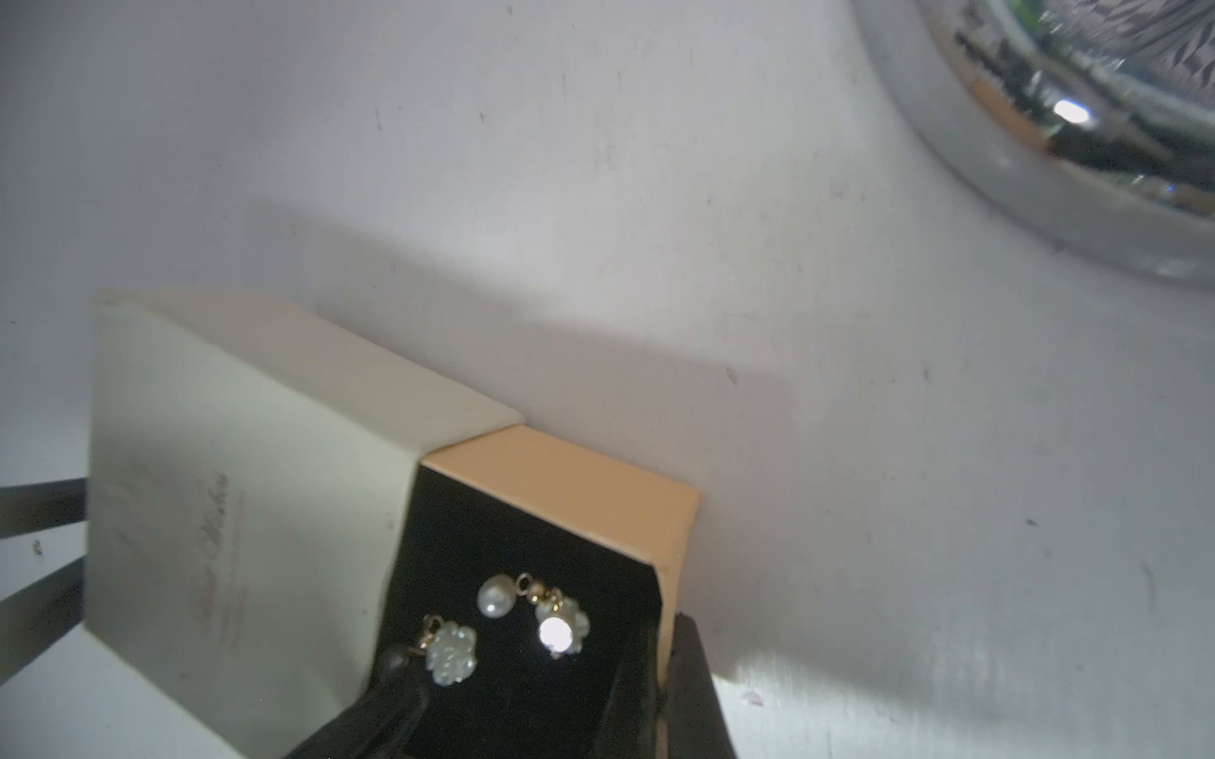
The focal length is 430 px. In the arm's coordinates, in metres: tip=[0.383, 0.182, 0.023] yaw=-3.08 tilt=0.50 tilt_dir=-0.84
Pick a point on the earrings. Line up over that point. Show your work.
Earrings: at (556, 630)
Spot straight below the gripper: (655, 603)
Error right in the picture ≈ -0.017 m
Error up in the picture ≈ 0.002 m
Picture right, in the arm's axes = (cos(yaw), sin(yaw)) = (cos(-3.08), sin(-3.08)) = (-0.998, -0.062)
Picture up, in the arm's axes = (-sin(yaw), cos(yaw)) = (0.062, -0.998)
Move = error right × picture right + error up × picture up = -0.017 × (-0.998, -0.062) + 0.002 × (0.062, -0.998) = (0.017, -0.001) m
Target = tip + move = (0.383, 0.182) + (0.017, -0.001) = (0.400, 0.181) m
Length of the move = √(0.017² + (-0.001)²) = 0.017 m
Lined up already (within 0.02 m)? 0.017 < 0.02, so yes
